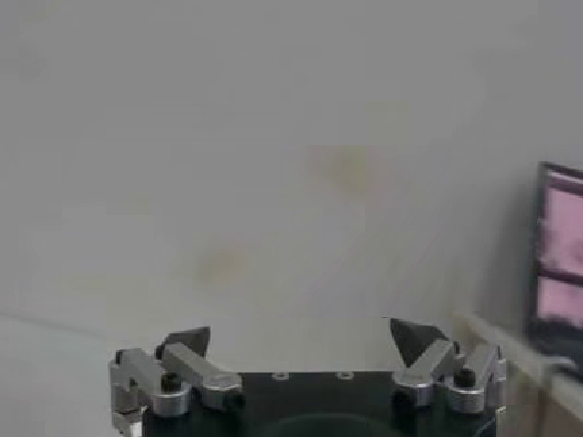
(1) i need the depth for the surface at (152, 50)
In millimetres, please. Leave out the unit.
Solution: 627
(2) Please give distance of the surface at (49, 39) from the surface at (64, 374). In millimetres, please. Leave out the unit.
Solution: 451
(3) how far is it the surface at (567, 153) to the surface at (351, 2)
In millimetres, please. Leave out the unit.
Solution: 406
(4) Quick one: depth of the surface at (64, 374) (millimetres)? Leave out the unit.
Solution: 522
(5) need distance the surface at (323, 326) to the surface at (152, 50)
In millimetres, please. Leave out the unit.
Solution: 476
